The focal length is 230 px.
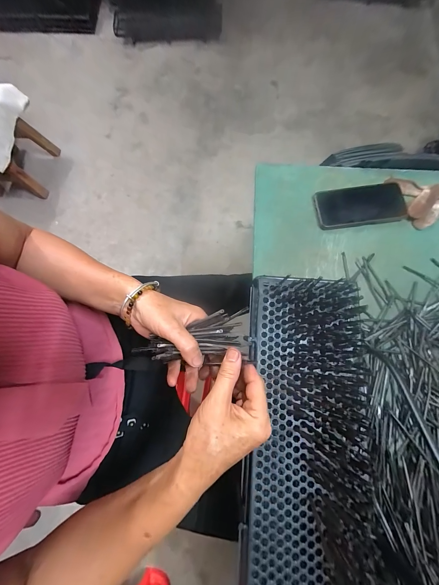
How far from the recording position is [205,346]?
264 mm

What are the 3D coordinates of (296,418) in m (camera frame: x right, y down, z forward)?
(0.095, 0.156, 0.282)

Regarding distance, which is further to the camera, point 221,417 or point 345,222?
point 345,222

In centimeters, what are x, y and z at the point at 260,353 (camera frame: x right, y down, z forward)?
(5.4, 8.1, 30.1)

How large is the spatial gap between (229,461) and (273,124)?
1.465 m

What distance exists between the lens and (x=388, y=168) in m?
0.447

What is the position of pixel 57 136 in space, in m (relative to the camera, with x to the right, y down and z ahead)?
(-0.909, -0.876, 1.282)

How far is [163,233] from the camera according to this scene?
111.0cm

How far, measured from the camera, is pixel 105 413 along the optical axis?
0.338 metres

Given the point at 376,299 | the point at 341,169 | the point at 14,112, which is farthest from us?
the point at 14,112

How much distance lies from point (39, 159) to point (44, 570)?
1.651m

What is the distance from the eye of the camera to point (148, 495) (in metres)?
0.219

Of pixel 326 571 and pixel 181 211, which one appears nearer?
pixel 326 571

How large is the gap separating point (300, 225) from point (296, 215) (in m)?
0.022

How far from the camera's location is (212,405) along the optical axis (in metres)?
0.218

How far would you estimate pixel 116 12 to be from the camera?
4.494 ft

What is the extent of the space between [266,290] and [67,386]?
0.257 m

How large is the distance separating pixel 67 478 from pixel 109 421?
77mm

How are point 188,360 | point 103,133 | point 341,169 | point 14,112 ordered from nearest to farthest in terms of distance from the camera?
point 188,360 → point 341,169 → point 14,112 → point 103,133

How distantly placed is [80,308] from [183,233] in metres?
0.811

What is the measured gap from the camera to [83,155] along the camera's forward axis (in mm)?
1259

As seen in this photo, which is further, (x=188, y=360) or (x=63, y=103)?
(x=63, y=103)

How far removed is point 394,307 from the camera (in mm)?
397
